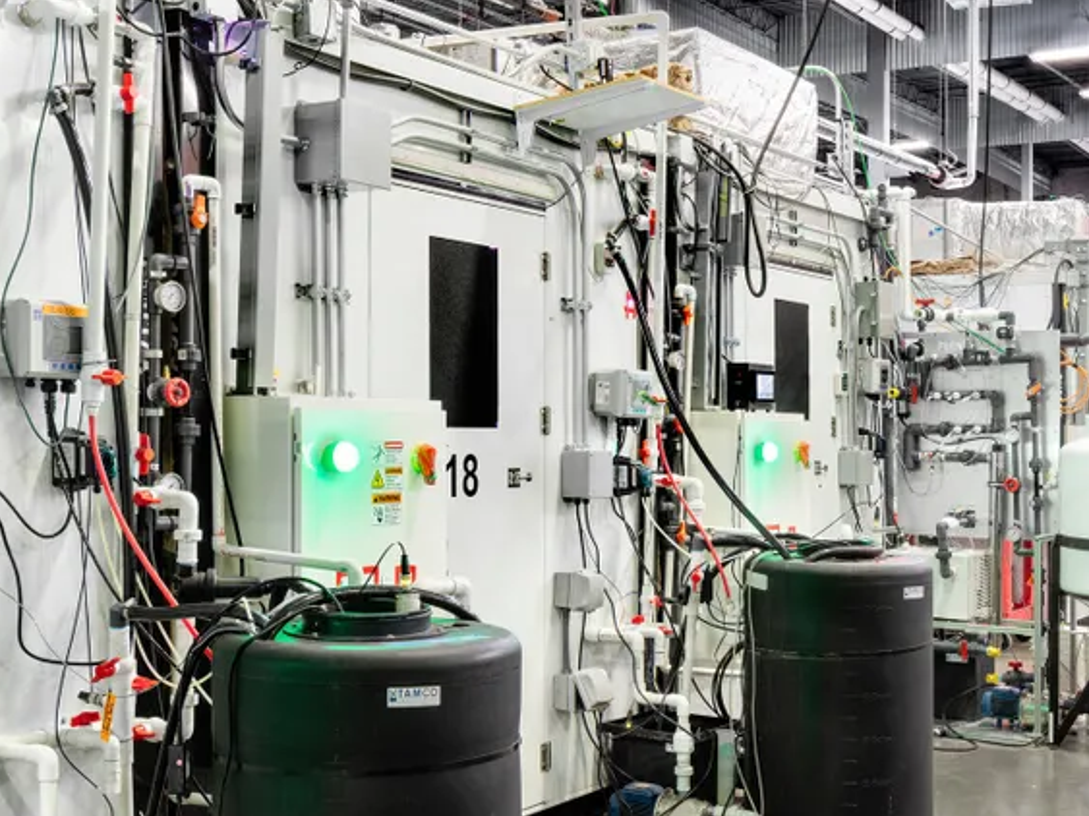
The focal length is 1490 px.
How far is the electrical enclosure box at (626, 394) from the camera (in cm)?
528.9
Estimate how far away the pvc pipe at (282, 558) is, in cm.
351.8
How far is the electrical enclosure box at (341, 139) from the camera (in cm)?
405.9
